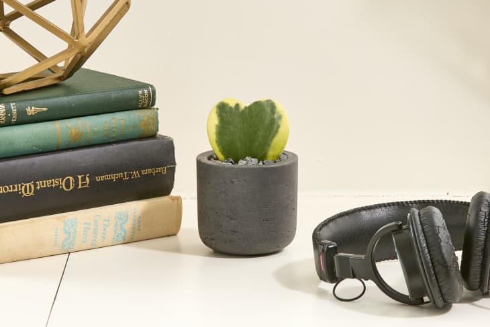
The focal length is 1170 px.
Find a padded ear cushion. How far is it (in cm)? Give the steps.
Location: (437, 256)
Endpoints: (425, 207), (450, 301)
Size in the image = sqrt((450 - 425)^2 + (301 - 207)^2) = 97 px
True size ≈ 7.6 cm
Distance from the camera = focal length * true size / size in the image = 1170 * 7.6 / 97 = 91.7 cm
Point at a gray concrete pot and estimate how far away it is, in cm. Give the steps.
Location: (246, 205)
Endpoints: (198, 205), (296, 206)
Size in the image = sqrt((296 - 198)^2 + (206 - 205)^2) = 98 px
True size ≈ 9.1 cm
Distance from the camera = focal length * true size / size in the image = 1170 * 9.1 / 98 = 108.6 cm
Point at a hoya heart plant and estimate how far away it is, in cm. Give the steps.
Location: (248, 129)
Endpoints: (207, 129), (288, 130)
Size in the image = sqrt((288 - 207)^2 + (130 - 129)^2) = 81 px
True size ≈ 7.6 cm
Distance from the camera = focal length * true size / size in the image = 1170 * 7.6 / 81 = 109.8 cm
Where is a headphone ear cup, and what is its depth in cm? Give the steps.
Location: (476, 244)
Endpoints: (473, 290), (480, 192)
Size in the image = sqrt((480 - 473)^2 + (290 - 192)^2) = 98 px
True size ≈ 7.9 cm
Distance from the camera = focal length * true size / size in the image = 1170 * 7.9 / 98 = 94.3 cm
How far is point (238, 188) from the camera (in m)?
1.070
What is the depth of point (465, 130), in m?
1.435
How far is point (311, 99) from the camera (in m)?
1.415
